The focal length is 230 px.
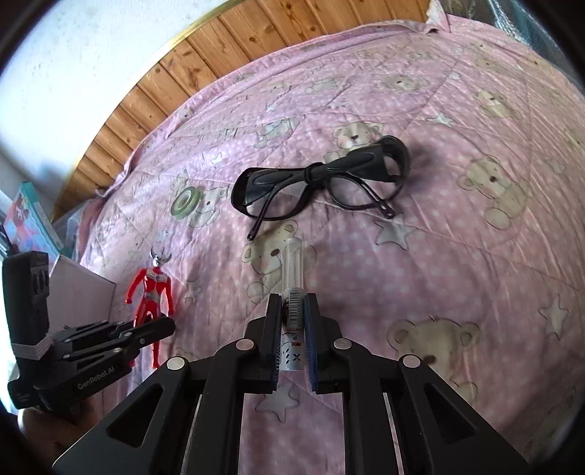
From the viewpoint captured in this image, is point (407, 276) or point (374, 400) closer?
point (374, 400)

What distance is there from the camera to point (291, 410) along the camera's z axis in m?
0.11

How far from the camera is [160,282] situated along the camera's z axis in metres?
0.18

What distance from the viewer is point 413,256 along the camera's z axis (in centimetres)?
11.9

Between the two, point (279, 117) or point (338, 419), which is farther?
point (279, 117)

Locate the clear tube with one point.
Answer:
(293, 292)

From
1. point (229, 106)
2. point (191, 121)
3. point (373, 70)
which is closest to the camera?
point (373, 70)

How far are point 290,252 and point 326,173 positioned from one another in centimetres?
6.3

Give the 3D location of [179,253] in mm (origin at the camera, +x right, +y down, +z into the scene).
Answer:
(-124, 12, 233)

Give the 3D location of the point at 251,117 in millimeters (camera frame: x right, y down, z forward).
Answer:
(-63, -203, 324)

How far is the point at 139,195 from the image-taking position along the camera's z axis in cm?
42.2

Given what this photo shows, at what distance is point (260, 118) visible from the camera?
0.995 feet

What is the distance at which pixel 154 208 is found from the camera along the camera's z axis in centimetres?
33.5

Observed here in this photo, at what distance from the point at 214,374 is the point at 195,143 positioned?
44.5 centimetres

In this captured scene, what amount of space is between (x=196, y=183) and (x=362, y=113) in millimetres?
235

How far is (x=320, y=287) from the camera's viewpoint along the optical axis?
0.14 meters

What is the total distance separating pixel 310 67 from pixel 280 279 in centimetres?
41.9

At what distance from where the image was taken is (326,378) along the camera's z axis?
6.7cm
